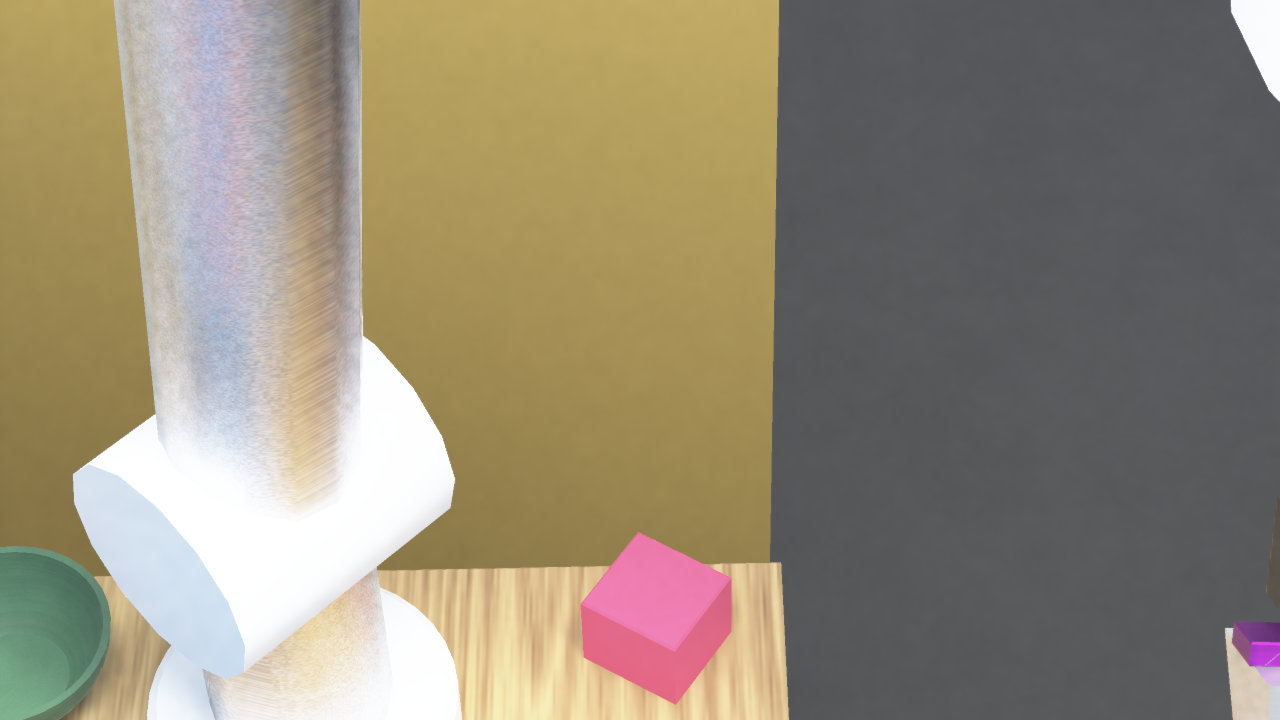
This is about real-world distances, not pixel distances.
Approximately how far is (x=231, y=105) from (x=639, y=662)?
1.321ft

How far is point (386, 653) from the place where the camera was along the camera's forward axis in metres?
1.135

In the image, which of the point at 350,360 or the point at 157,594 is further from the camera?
the point at 157,594

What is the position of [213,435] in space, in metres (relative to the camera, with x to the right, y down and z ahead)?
(-0.137, 0.024, 0.977)

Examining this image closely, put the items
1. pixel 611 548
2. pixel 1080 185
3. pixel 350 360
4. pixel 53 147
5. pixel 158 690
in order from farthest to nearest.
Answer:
pixel 1080 185 → pixel 611 548 → pixel 53 147 → pixel 158 690 → pixel 350 360

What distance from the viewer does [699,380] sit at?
1.600 m

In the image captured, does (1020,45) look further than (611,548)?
Yes

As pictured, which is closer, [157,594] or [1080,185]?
[157,594]

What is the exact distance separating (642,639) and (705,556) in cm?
54.8

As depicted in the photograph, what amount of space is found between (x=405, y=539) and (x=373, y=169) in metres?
0.445

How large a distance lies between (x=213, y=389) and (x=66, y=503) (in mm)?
744

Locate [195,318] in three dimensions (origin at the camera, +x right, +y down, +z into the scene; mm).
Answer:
(-136, -13, 927)

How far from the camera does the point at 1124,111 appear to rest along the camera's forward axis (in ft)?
8.632

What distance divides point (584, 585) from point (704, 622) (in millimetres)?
70

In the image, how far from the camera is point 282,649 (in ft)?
3.522

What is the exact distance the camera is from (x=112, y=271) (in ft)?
5.029

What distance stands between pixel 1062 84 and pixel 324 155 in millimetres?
1845

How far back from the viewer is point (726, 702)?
1.188 metres

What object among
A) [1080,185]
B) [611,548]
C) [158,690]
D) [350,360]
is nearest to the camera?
[350,360]

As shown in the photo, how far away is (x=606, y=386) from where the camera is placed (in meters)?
1.603

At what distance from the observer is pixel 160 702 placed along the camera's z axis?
3.776ft

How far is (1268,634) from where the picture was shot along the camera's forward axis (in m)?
0.698

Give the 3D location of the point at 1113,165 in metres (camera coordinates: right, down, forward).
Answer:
(0.404, -0.166, 2.588)
